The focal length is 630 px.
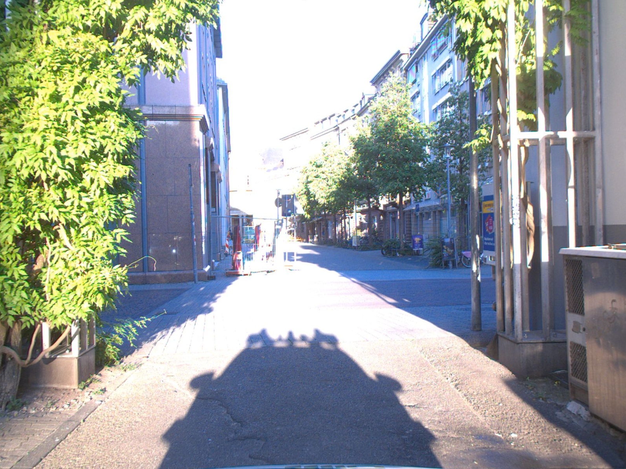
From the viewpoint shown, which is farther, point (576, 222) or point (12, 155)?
point (576, 222)

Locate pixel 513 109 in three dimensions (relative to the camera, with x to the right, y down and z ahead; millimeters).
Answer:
(2047, -1218, 6497)

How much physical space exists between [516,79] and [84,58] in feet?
14.5

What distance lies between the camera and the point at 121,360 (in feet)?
24.8

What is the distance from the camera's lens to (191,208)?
20.4 metres

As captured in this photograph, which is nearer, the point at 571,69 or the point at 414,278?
the point at 571,69

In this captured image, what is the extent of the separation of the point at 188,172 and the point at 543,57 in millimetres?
15498

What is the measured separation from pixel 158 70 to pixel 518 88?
3.92m

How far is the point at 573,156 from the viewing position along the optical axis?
6265 mm

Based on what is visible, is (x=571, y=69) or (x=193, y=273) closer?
(x=571, y=69)

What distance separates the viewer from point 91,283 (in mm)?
5562

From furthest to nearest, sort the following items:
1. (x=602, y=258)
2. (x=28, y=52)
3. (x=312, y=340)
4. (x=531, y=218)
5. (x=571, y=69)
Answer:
(x=312, y=340)
(x=531, y=218)
(x=571, y=69)
(x=28, y=52)
(x=602, y=258)

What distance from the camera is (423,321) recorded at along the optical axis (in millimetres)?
9789

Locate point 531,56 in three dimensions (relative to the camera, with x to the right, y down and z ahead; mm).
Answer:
(2334, -1817, 6792)

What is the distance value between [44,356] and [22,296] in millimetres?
571

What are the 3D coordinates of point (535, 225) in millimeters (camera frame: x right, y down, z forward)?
(2386, -89, 6812)

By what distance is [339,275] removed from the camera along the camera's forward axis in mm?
22919

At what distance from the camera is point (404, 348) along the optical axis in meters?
7.58

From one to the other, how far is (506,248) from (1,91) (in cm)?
522

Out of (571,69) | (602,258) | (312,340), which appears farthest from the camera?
(312,340)

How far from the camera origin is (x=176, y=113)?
66.2 ft

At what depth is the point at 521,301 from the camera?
23.5 ft

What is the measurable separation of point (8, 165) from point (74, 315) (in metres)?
1.41
